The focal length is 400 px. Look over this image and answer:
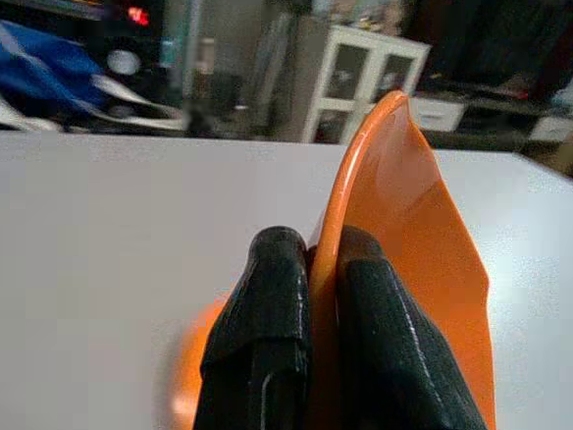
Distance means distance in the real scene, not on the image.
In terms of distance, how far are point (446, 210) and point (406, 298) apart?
0.443 feet

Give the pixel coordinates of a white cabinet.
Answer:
(355, 82)

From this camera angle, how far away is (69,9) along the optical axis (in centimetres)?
80.2

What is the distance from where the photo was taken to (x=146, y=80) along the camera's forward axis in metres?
0.890

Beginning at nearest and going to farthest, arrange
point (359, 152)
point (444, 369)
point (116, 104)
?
1. point (444, 369)
2. point (359, 152)
3. point (116, 104)

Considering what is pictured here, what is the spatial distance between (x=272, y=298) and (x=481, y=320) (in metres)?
0.178

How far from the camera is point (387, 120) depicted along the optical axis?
0.116 m

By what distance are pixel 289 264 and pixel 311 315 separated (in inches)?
0.42

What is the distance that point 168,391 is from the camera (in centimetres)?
25.3

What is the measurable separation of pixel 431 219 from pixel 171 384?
0.192 m

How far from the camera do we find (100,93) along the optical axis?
0.760 meters

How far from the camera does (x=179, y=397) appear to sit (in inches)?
9.89

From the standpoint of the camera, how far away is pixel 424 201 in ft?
0.598

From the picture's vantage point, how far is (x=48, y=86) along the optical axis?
66.1cm

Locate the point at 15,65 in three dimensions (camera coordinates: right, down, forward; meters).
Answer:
(-0.437, -0.241, 0.626)

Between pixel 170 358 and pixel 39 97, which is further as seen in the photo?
pixel 39 97

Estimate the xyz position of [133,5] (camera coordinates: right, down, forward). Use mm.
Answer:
(-368, -506, 940)

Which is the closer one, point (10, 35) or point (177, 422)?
point (177, 422)
